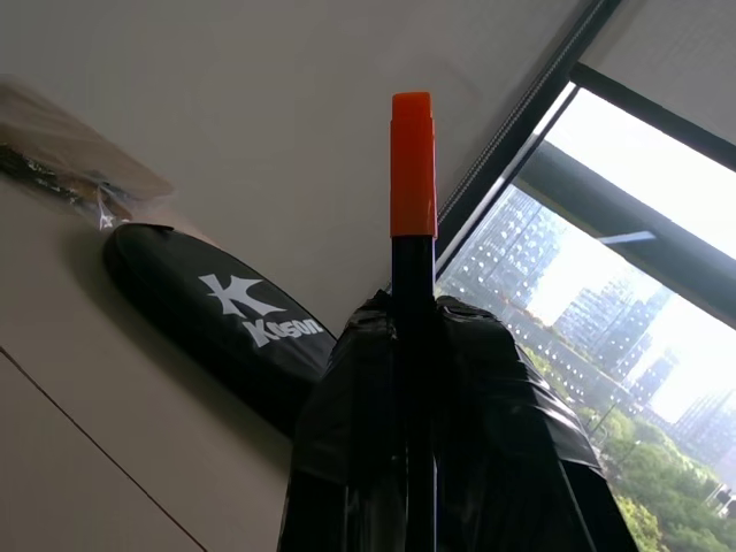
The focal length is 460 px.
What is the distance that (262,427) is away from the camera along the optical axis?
311 millimetres

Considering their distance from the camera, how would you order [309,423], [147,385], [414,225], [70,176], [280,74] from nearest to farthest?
[309,423]
[414,225]
[147,385]
[70,176]
[280,74]

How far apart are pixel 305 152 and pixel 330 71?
146 mm

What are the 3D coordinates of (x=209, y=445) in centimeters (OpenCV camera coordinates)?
(-8.8, 9.8, 25.9)

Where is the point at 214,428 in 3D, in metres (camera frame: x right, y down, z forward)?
(-0.092, 0.095, 0.278)

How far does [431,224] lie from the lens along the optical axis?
0.294ft

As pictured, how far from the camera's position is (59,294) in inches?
11.86

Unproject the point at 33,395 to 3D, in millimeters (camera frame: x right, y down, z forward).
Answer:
(-155, 57, 211)

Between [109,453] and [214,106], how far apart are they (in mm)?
717

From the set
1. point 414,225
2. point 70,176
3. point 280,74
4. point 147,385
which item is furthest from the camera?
point 280,74

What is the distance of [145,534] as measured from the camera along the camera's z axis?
184 millimetres

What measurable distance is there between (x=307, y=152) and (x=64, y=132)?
0.40 meters

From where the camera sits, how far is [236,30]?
0.78 metres

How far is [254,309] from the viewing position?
14.94 inches

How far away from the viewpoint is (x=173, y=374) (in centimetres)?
30.4

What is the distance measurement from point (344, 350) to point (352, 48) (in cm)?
81.8

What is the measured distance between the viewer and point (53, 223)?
1.248 ft

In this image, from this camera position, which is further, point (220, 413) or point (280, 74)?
point (280, 74)

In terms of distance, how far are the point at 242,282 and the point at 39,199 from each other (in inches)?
7.51

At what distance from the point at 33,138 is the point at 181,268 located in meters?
0.21

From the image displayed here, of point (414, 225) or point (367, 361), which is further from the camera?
point (414, 225)

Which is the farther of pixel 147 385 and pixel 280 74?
pixel 280 74

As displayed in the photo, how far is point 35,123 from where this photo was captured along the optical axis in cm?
43.7
